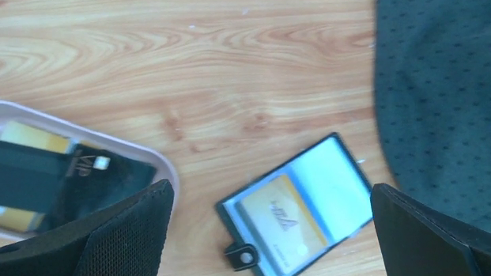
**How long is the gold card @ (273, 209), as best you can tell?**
85 millimeters

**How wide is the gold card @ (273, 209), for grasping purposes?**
56 millimeters

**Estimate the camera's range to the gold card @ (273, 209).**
343 millimeters

